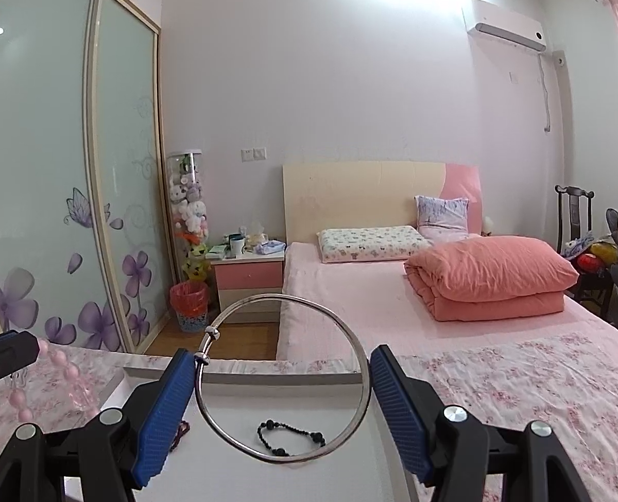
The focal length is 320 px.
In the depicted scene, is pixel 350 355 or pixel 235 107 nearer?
pixel 350 355

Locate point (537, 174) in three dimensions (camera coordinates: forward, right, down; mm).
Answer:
(2234, 2040, -704)

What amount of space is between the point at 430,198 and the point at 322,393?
78.93 inches

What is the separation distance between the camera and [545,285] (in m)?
1.012

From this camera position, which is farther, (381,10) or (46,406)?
(381,10)

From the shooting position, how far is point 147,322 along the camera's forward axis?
1.795 m

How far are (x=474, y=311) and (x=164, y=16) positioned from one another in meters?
2.834

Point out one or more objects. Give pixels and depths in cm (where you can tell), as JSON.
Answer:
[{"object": "sliding wardrobe", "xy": [26, 183], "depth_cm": 84.5}, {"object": "bedside cabinet", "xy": [247, 275], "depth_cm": 197.9}, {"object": "pink bed", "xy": [413, 307], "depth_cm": 124.8}, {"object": "air conditioner", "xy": [508, 29]}]

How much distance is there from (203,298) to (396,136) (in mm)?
1750

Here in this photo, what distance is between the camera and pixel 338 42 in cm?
196.5

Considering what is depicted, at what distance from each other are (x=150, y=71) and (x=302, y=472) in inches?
97.78

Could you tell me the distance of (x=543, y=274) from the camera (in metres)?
1.017

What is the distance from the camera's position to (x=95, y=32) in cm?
107.6

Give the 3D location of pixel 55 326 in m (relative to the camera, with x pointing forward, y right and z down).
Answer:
(0.985, -1.048, 0.301)

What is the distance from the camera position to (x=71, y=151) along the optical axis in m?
1.128

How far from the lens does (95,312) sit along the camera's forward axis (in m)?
1.292

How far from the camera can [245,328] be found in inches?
78.78

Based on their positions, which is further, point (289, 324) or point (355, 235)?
point (355, 235)
